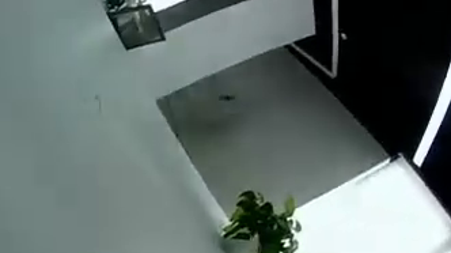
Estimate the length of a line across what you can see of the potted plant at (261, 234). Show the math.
True size ≈ 32.0 cm
Edge pixels: (225, 228), (297, 240)
Size in pixels = √((297 - 225)² + (240 - 228)²) = 73 px
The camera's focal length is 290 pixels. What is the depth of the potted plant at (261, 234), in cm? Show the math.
Distance = focal length × true size / size in pixels = 290 × 32.0 / 73 = 127.1 cm
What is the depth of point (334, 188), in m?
2.895
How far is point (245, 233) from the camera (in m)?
1.150
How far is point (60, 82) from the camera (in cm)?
31.9
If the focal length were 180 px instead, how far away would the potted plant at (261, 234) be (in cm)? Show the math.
Distance = focal length × true size / size in pixels = 180 × 32.0 / 73 = 78.9 cm
